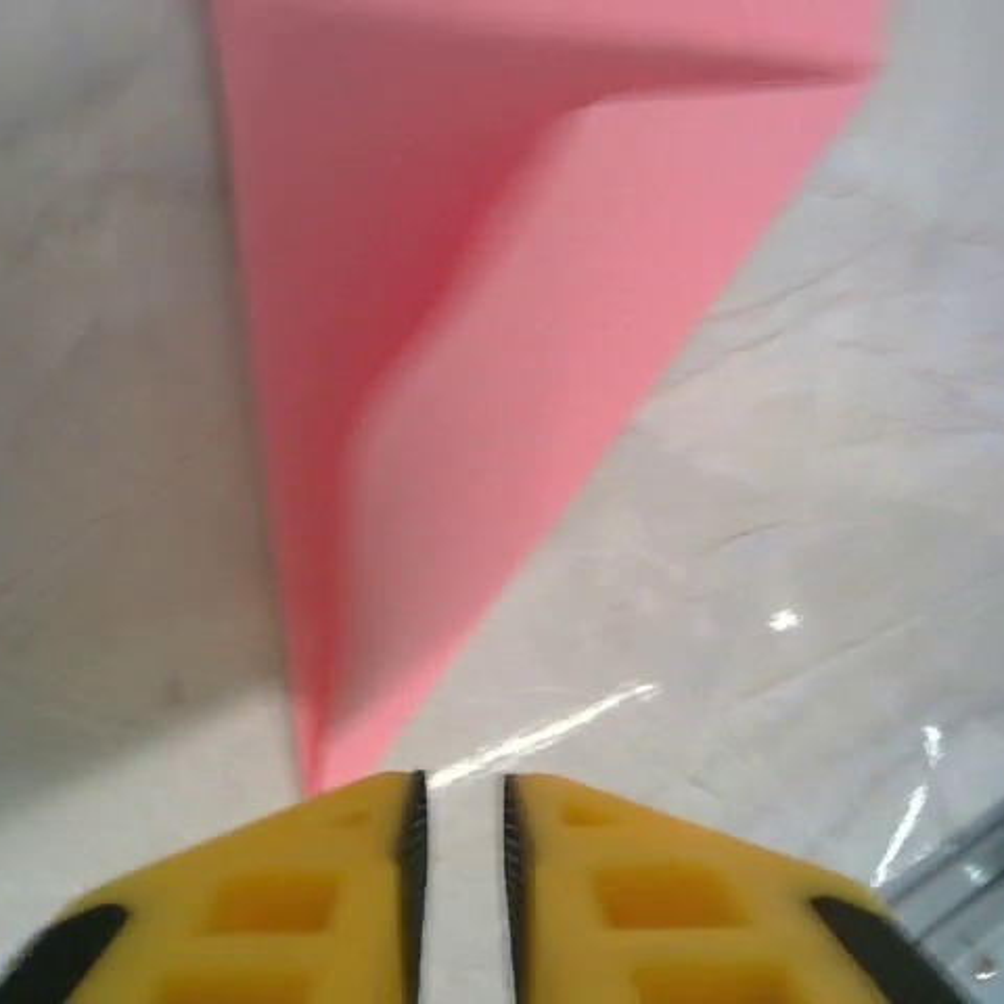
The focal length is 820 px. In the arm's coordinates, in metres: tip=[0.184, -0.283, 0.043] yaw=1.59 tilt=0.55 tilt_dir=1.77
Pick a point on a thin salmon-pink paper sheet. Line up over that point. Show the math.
Thin salmon-pink paper sheet: at (498, 197)
Spot straight below the gripper: (358, 695)
Gap right in the picture ≈ 0.021 m
Gap up in the picture ≈ 0.065 m
Picture right, in the arm's axes = (cos(yaw), sin(yaw)) = (cos(1.59), sin(1.59)) = (-0.019, 1.000)
Picture up, in the arm's axes = (-sin(yaw), cos(yaw)) = (-1.000, -0.019)
Move = gap right × picture right + gap up × picture up = 0.021 × (-0.019, 1.000) + 0.065 × (-1.000, -0.019) = (-0.065, 0.020) m
New position = tip + move = (0.184, -0.283) + (-0.065, 0.020) = (0.119, -0.263) m
Length of the move = √((-0.065)² + 0.020²) = 0.068 m
Already lined up (within 0.02 m)? 0.068 ≥ 0.02, so no
